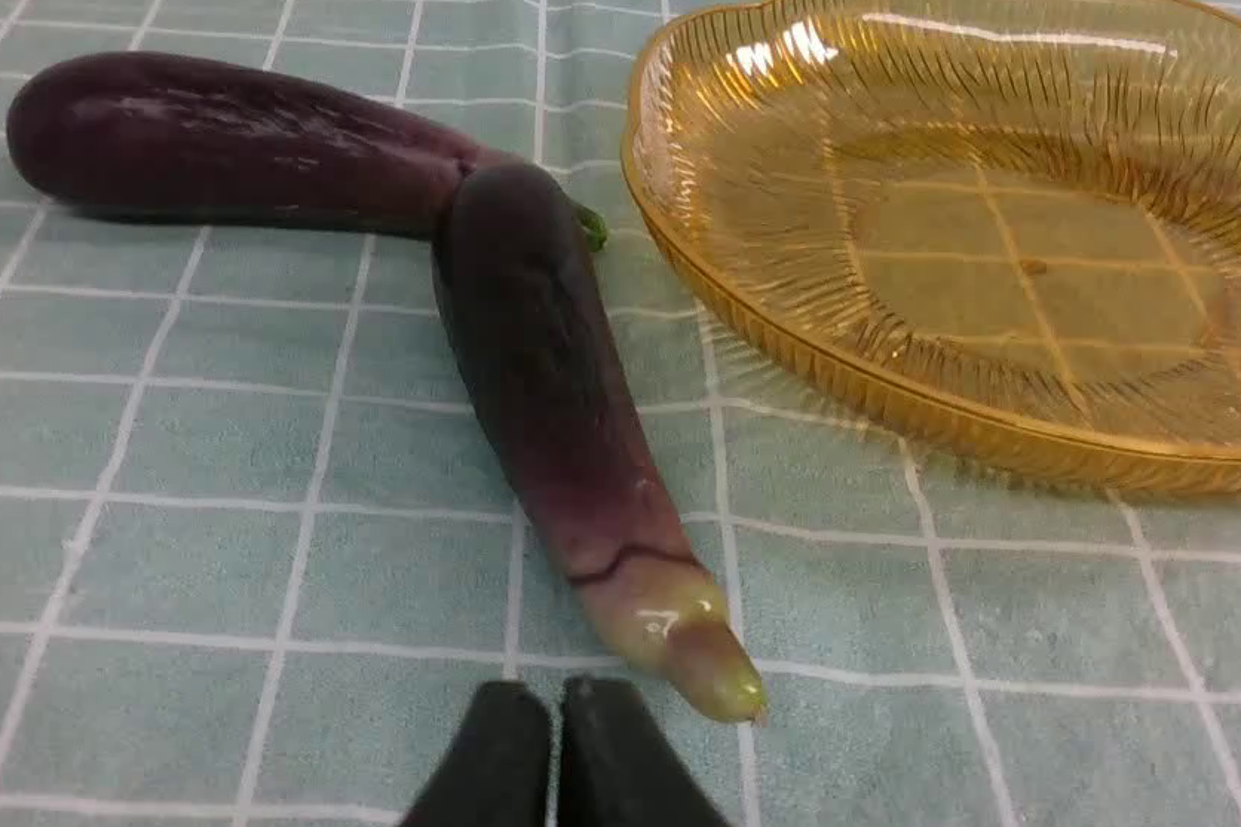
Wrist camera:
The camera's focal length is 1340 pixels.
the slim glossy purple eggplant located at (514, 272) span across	30 millimetres
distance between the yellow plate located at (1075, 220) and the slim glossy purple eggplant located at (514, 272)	199 millimetres
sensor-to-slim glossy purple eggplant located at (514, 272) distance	304 millimetres
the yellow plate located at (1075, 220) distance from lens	407 millimetres
